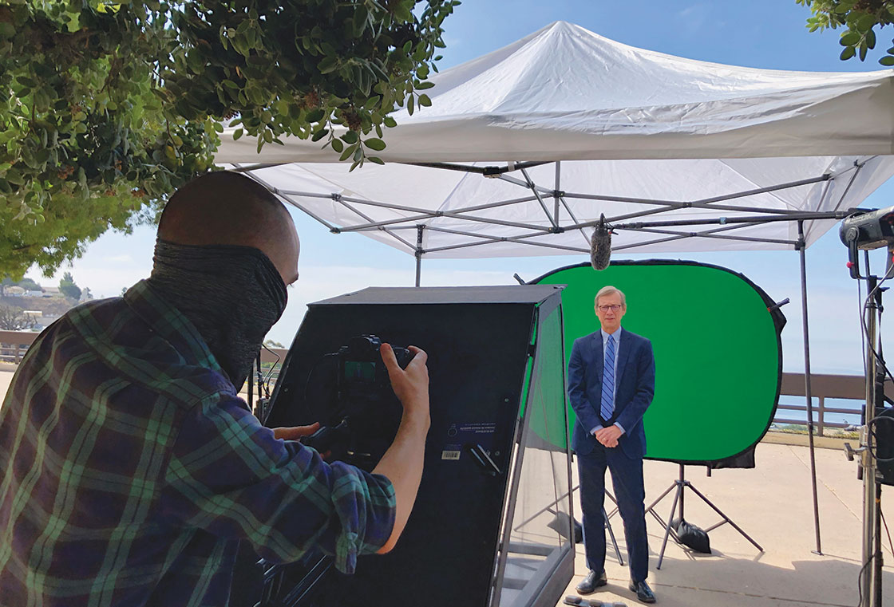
The span of the shotgun microphone along its longest direction is 0.3 metres.
From the viewpoint of this photo, the shotgun microphone is 3.6 metres away.
In reality, the shotgun microphone is 0.1 metres wide.
In camera coordinates, the tripod at pixel <679, 501> has a depth of 3.9 metres.
